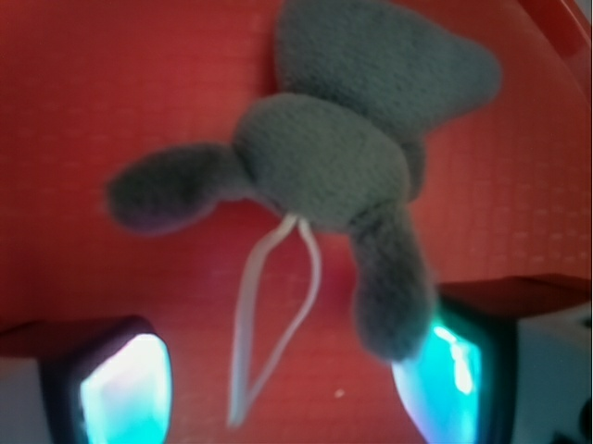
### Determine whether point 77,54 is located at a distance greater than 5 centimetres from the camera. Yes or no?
yes

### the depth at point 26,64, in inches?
It's 3.8 inches away.

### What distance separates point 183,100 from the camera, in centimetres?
Approximately 10.0 centimetres.

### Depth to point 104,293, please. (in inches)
About 4.0 inches.

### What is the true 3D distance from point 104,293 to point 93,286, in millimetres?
Approximately 5 millimetres.

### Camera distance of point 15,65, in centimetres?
About 9.5 centimetres.

